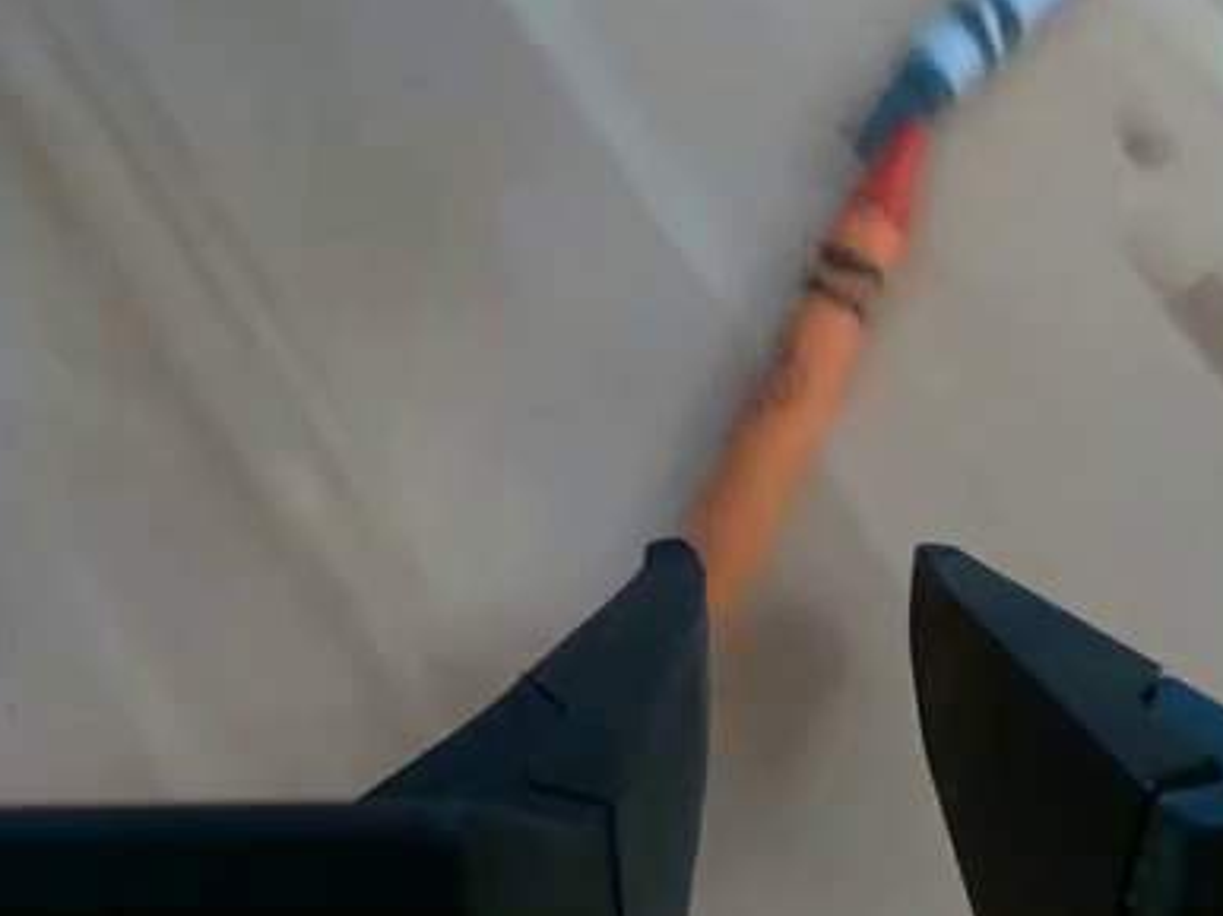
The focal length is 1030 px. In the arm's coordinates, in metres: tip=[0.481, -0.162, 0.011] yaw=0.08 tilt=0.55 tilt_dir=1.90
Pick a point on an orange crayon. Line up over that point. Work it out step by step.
Orange crayon: at (746, 502)
Where the gripper would land: (833, 588)
Offset right in the image ≈ -0.010 m
Offset up in the image ≈ 0.010 m
Image right, in the arm's axes = (cos(yaw), sin(yaw)) = (cos(0.08), sin(0.08)) = (0.997, 0.080)
Image up, in the arm's axes = (-sin(yaw), cos(yaw)) = (-0.080, 0.997)
Move = offset right × image right + offset up × image up = -0.010 × (0.997, 0.080) + 0.010 × (-0.080, 0.997) = (-0.011, 0.009) m
Target = tip + move = (0.481, -0.162) + (-0.011, 0.009) = (0.470, -0.153) m
Length of the move = √((-0.011)² + 0.009²) = 0.014 m
Already lined up (within 0.02 m)? 0.014 < 0.02, so yes
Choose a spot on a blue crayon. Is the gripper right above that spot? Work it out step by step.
Blue crayon: at (977, 30)
Where the gripper would land: (833, 588)
Offset right in the image ≈ 0.018 m
Offset up in the image ≈ 0.067 m
Image right, in the arm's axes = (cos(yaw), sin(yaw)) = (cos(0.08), sin(0.08)) = (0.997, 0.080)
Image up, in the arm's axes = (-sin(yaw), cos(yaw)) = (-0.080, 0.997)
Move = offset right × image right + offset up × image up = 0.018 × (0.997, 0.080) + 0.067 × (-0.080, 0.997) = (0.013, 0.068) m
Target = tip + move = (0.481, -0.162) + (0.013, 0.068) = (0.494, -0.094) m
Length of the move = √(0.013² + 0.068²) = 0.069 m
Lined up (within 0.02 m)? 0.069 ≥ 0.02, so no
